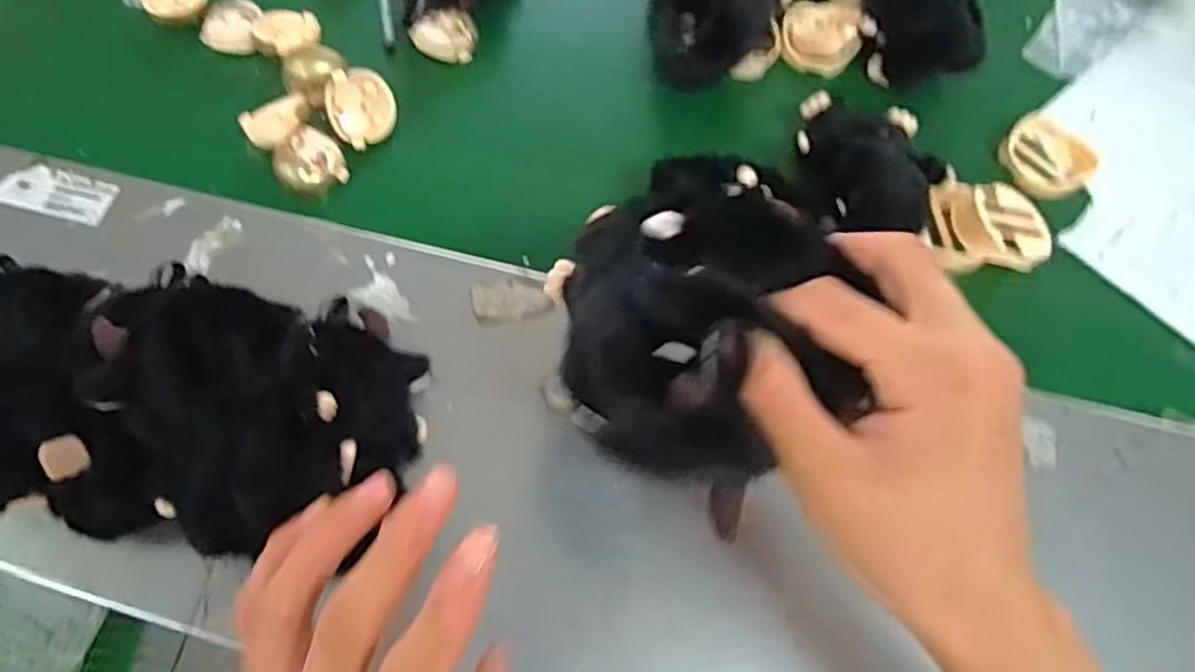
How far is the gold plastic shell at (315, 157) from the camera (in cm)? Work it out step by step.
Edges: (277, 181), (339, 146)
Physical size ~ 5.0 cm
Size in pixels = sqrt((339 - 277)**2 + (181 - 146)**2) = 71 px
Focal length ~ 730 px
Depth = focal length * physical size / size in pixels = 730 * 5.0 / 71 = 51.4 cm
